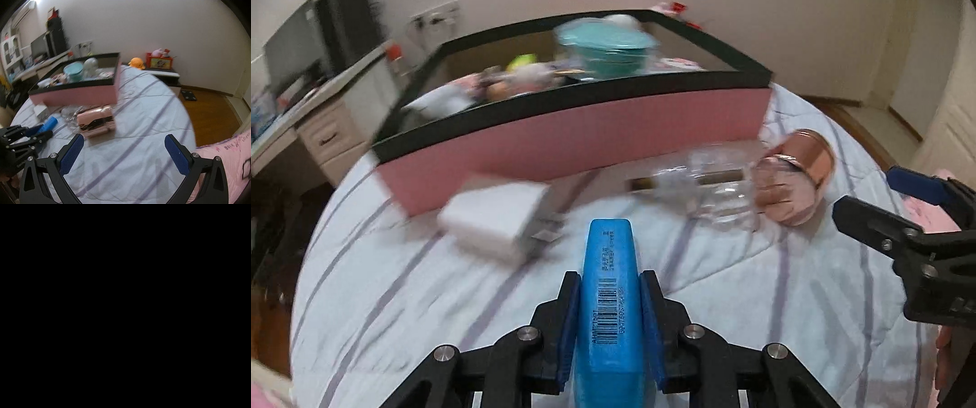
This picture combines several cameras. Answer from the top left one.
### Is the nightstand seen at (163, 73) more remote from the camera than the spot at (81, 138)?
Yes

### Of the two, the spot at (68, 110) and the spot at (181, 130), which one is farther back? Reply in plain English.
Of the pair the spot at (68, 110) and the spot at (181, 130), the one farther out is the spot at (68, 110).

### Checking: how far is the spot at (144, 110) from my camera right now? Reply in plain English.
In this image, the depth of the spot at (144, 110) is roughly 7.2 inches.

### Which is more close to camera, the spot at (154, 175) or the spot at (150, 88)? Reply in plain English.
Of the spot at (154, 175) and the spot at (150, 88), the lower depth value goes to the spot at (154, 175).

